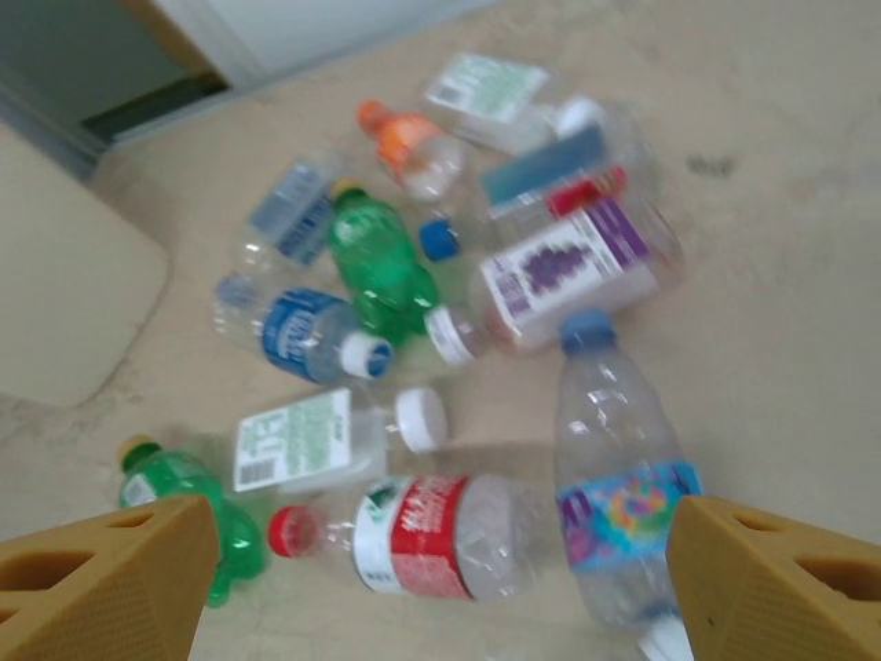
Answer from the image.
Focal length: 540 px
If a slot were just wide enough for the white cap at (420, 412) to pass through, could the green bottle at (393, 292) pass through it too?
no
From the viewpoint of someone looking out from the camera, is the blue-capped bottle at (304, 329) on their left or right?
left
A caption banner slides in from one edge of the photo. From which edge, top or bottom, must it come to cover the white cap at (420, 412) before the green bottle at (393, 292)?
bottom
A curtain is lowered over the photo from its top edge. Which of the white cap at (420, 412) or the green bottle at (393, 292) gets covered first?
the green bottle
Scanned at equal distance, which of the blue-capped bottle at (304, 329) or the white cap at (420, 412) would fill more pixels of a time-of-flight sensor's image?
the blue-capped bottle
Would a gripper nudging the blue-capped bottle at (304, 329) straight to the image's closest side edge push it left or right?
left
